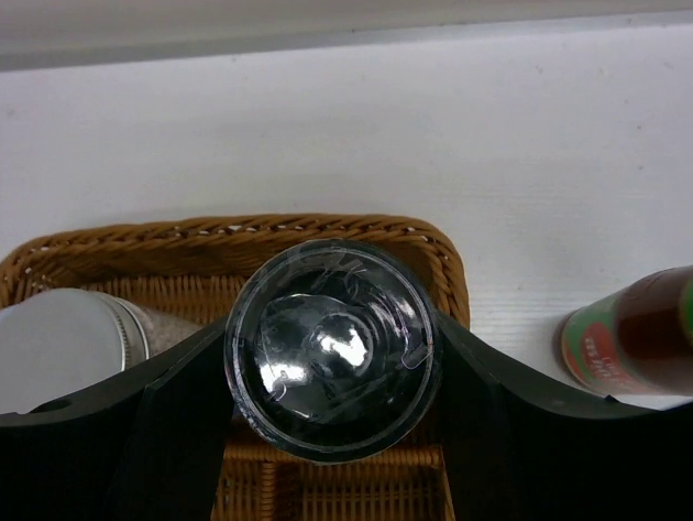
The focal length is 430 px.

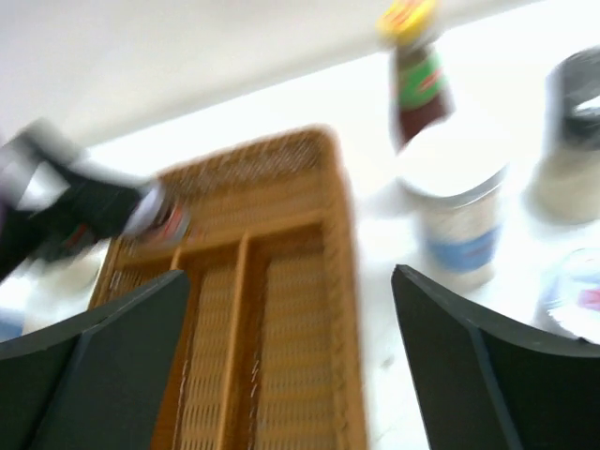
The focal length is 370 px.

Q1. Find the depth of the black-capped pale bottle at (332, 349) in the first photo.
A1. Somewhere near 118 millimeters.

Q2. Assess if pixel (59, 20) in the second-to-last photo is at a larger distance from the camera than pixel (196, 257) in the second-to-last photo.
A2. Yes

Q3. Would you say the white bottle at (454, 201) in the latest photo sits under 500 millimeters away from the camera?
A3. Yes

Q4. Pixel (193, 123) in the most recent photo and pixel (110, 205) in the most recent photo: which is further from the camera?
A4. Looks like pixel (193, 123) in the most recent photo.

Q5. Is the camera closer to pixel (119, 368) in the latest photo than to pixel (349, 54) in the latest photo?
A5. Yes

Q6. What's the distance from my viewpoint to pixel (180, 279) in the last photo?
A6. Roughly 140 millimeters.

